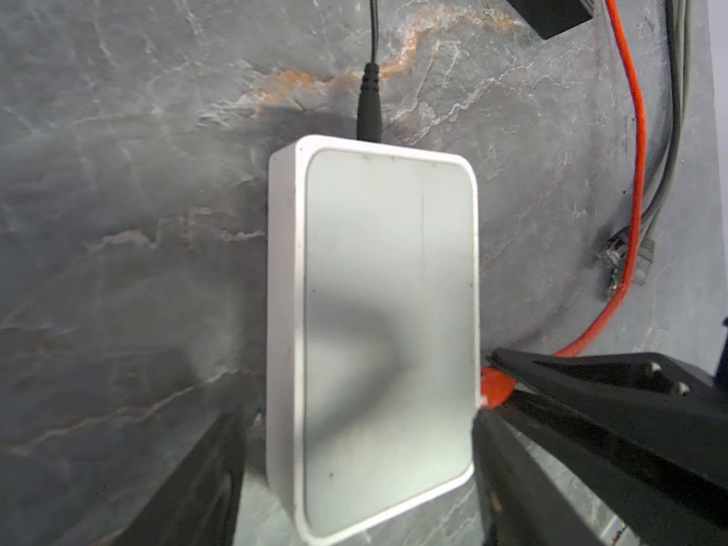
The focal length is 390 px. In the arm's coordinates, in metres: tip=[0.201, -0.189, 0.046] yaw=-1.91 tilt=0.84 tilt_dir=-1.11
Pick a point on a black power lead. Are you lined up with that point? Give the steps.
Black power lead: pixel (370, 102)
Going straight down, the gripper lands at: (321, 424)
Error right in the image ≈ 0.026 m
Error up in the image ≈ 0.091 m
Image right, in the arm's axes = (cos(yaw), sin(yaw)) = (cos(-1.91), sin(-1.91)) = (-0.333, -0.943)
Image up, in the arm's axes = (-sin(yaw), cos(yaw)) = (0.943, -0.333)
Move = error right * image right + error up * image up = 0.026 * (-0.333, -0.943) + 0.091 * (0.943, -0.333) = (0.077, -0.055) m
Goal = tip + move = (0.201, -0.189) + (0.077, -0.055) = (0.278, -0.244) m
Distance to move = sqrt(0.077^2 + (-0.055)^2) = 0.095 m
Lined up (within 0.02 m)? 0.095 >= 0.02, so no
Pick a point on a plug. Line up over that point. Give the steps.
Plug: pixel (496, 389)
Going straight down, the gripper lands at: (321, 424)
Error right in the image ≈ 0.083 m
Error up in the image ≈ -0.008 m (measured in the arm's xy plane; from this camera angle, the point appears above the landing spot)
Image right, in the arm's axes = (cos(yaw), sin(yaw)) = (cos(-1.91), sin(-1.91)) = (-0.333, -0.943)
Image up, in the arm's axes = (-sin(yaw), cos(yaw)) = (0.943, -0.333)
Move = error right * image right + error up * image up = 0.083 * (-0.333, -0.943) + (-0.008) * (0.943, -0.333) = (-0.035, -0.076) m
Goal = tip + move = (0.201, -0.189) + (-0.035, -0.076) = (0.166, -0.265) m
Distance to move = sqrt((-0.035)^2 + (-0.076)^2) = 0.084 m
Lined up already (within 0.02 m)? 0.084 >= 0.02, so no
